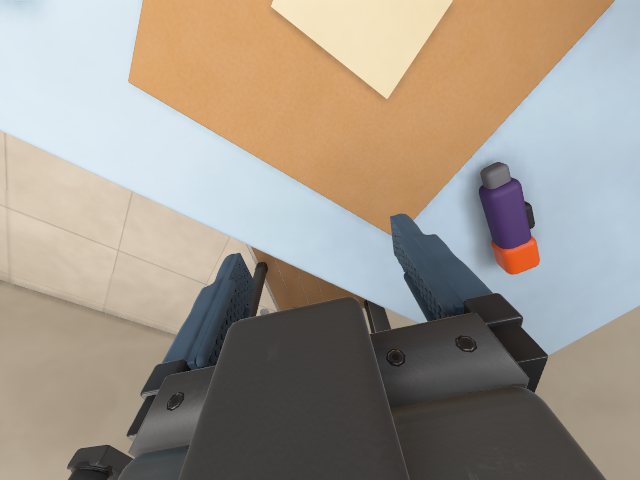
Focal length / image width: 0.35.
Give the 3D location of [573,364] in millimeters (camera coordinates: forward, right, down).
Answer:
(1680, 1743, 856)

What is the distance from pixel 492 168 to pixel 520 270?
0.213 meters

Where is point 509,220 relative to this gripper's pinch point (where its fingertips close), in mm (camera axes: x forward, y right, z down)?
(251, 318, -41)

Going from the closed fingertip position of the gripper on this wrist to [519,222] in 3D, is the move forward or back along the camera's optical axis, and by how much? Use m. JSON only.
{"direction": "forward", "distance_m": 0.253}

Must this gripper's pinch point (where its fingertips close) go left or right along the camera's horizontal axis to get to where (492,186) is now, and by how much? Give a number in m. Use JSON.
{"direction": "right", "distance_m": 0.277}

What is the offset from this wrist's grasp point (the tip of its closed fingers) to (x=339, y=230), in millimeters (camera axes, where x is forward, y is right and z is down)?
(306, 38, -26)

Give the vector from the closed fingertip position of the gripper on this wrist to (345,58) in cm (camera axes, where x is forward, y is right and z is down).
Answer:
(15.9, 3.4, -24.3)

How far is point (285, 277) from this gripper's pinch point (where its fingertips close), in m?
1.200

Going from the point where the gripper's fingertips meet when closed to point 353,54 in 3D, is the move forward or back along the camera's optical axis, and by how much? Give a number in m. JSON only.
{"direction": "forward", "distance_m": 0.157}

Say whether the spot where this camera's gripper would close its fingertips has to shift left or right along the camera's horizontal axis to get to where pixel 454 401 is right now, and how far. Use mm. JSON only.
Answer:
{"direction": "right", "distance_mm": 29}

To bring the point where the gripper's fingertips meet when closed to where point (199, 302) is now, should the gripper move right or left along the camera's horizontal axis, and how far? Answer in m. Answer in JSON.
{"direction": "left", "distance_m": 0.058}

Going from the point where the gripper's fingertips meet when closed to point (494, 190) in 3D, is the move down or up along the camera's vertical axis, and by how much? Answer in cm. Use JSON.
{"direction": "up", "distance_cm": 8.7}

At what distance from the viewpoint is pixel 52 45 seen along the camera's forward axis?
12.17 inches

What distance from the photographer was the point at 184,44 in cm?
30.8

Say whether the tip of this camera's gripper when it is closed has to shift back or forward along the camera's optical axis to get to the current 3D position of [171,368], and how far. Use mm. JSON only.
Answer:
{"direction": "back", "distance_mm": 71}

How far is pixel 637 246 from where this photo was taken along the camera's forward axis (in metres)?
0.503

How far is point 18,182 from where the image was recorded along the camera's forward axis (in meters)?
1.157

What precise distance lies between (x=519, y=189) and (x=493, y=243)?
0.124 m

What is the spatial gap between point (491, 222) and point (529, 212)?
5.4cm

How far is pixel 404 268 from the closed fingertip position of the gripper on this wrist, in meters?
0.053
